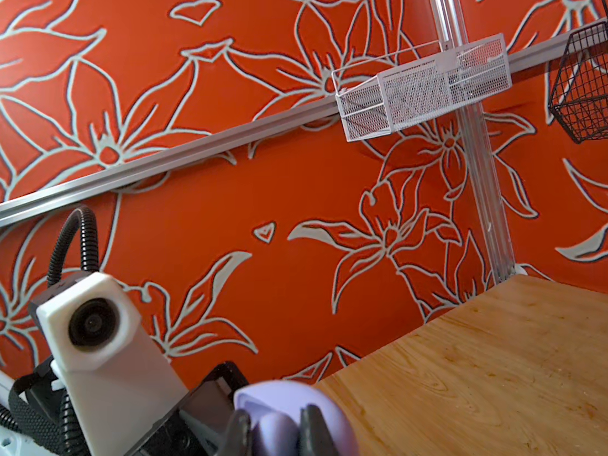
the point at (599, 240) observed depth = 67.3 centimeters
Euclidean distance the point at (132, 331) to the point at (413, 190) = 69.1 centimeters
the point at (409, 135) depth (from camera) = 76.6 centimeters
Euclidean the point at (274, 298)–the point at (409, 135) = 40.6 centimeters
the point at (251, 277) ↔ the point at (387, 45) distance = 49.6 centimeters
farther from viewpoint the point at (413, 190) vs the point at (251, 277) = the point at (413, 190)
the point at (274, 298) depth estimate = 68.4 centimeters
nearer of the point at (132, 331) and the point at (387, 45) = the point at (132, 331)
